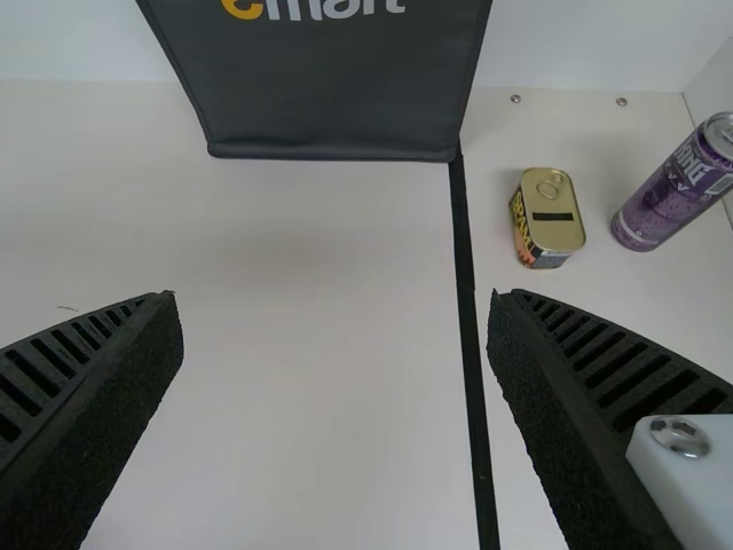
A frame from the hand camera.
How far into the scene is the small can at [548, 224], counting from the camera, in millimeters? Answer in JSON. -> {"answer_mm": 458}
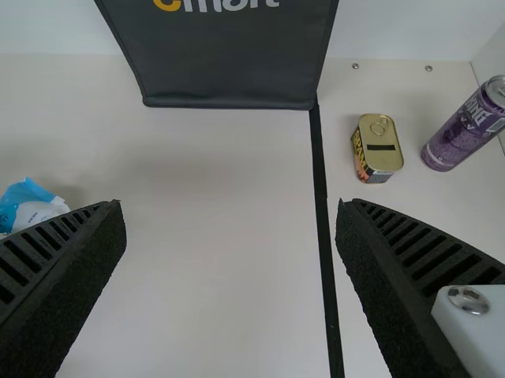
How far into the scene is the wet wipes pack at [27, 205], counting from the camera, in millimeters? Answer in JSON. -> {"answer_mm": 381}
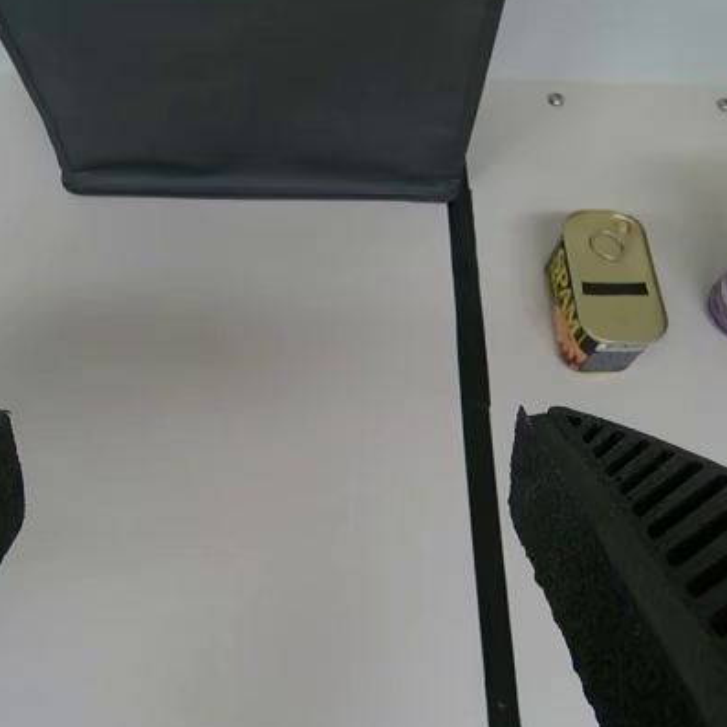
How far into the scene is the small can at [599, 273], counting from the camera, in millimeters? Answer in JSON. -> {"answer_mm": 465}
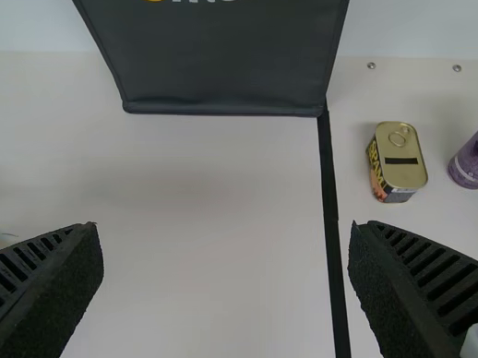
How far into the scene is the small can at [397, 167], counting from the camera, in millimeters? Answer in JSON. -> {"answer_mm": 456}
